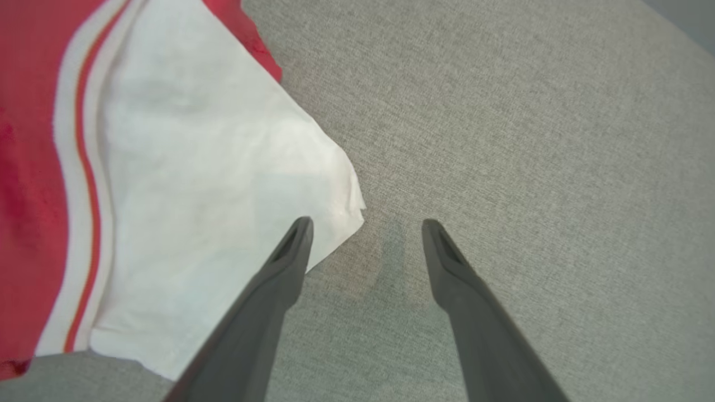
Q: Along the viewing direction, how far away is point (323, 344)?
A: Around 13.8 cm.
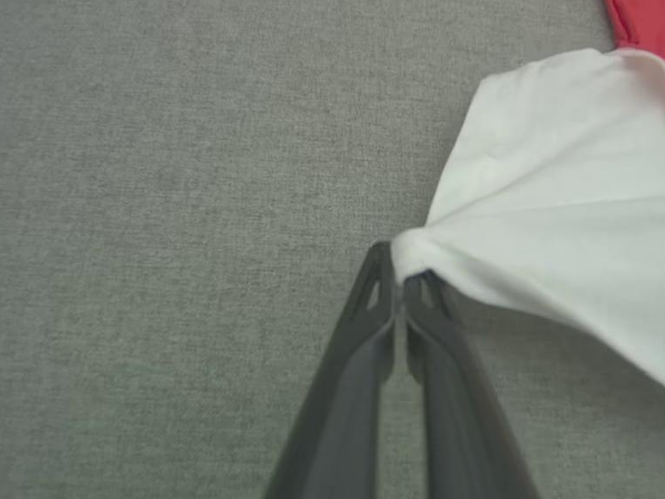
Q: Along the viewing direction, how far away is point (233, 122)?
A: Around 16.0 cm.
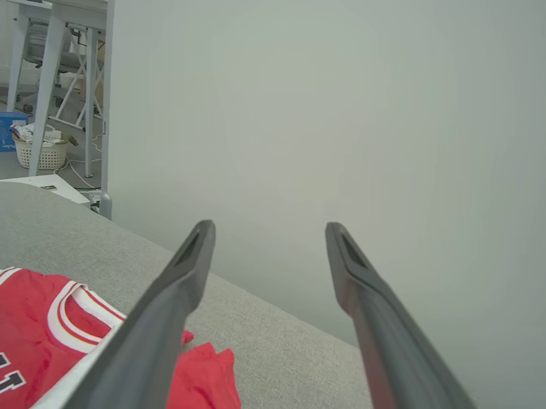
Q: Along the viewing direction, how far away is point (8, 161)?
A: Around 131.1 cm.
